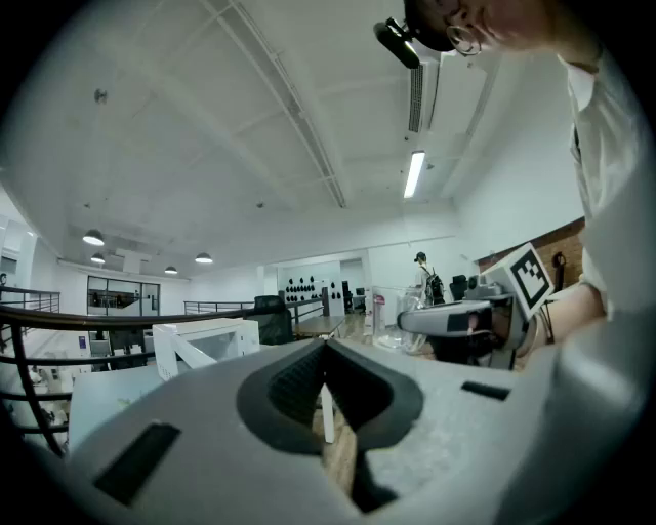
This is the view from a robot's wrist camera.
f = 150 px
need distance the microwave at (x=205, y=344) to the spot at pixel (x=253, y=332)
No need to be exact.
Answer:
About 0.3 meters
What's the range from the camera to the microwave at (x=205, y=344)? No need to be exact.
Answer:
About 0.6 meters
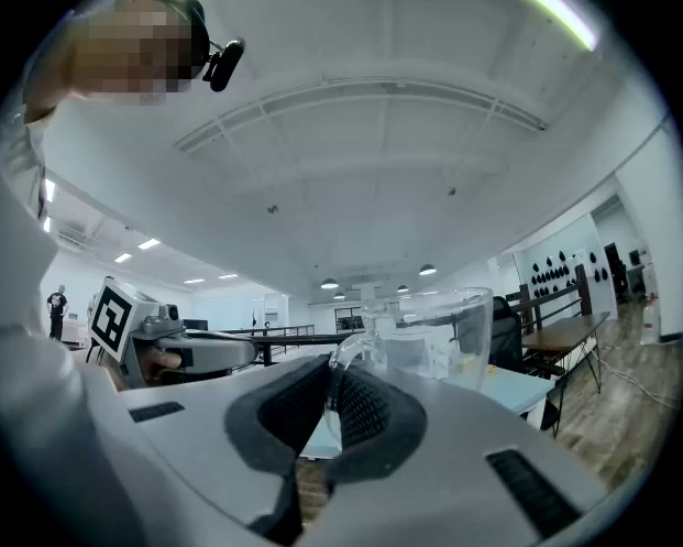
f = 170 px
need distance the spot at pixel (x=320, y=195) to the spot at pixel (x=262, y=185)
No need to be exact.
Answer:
About 1.1 meters
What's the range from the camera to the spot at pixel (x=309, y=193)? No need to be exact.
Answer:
About 2.9 meters
